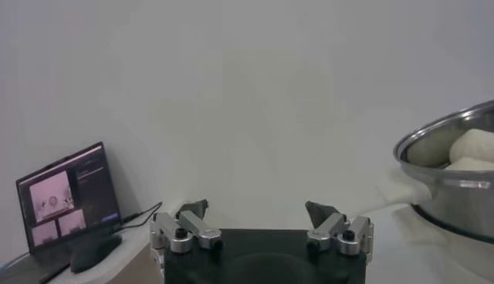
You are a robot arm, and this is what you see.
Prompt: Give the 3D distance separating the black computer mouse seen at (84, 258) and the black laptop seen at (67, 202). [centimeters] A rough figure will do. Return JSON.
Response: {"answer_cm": 38}

